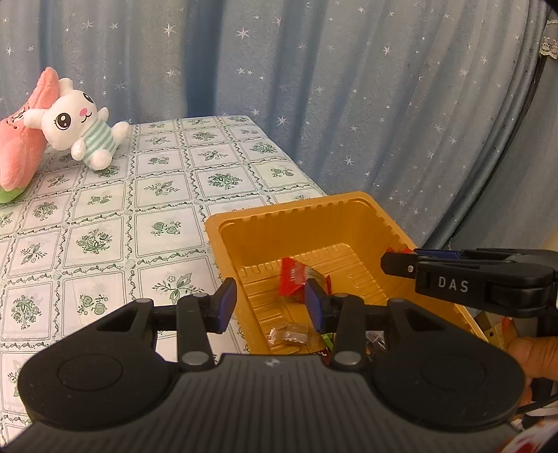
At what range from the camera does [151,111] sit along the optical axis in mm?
569

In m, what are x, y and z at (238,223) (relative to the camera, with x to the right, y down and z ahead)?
(-0.035, 0.003, 0.270)

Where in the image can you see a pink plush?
(21, 153)

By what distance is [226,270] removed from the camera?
219mm

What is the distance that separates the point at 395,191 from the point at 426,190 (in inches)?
5.75

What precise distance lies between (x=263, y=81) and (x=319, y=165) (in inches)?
13.65

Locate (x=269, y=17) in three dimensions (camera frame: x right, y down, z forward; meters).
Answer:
(-0.005, -0.497, 0.496)

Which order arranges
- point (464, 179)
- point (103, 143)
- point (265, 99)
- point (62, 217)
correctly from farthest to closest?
point (464, 179), point (265, 99), point (103, 143), point (62, 217)

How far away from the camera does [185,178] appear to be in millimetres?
406

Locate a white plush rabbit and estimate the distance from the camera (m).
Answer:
(80, 130), 0.331 m

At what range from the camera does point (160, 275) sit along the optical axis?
10.69 inches

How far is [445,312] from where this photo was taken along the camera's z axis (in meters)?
0.224

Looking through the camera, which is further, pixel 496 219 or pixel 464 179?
pixel 464 179

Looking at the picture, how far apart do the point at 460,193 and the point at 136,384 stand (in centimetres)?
125.5

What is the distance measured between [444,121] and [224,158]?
871mm

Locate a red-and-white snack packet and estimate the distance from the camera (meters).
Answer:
[292,279], 0.255 meters

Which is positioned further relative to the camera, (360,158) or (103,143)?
(360,158)

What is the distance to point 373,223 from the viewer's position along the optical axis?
320mm

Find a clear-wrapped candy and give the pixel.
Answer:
[291,335]

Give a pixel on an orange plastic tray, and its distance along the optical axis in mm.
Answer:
(279, 213), 286 mm

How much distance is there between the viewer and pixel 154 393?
44 millimetres

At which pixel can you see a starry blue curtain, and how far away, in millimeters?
(349, 105), 702 millimeters

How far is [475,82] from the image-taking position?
652mm
